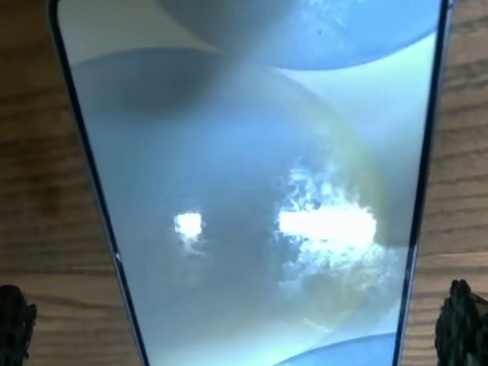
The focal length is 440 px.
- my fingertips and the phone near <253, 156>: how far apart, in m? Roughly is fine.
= 0.03
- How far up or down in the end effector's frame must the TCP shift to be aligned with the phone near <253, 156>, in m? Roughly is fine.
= up by 0.03
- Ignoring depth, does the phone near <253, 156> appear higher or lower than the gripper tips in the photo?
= higher
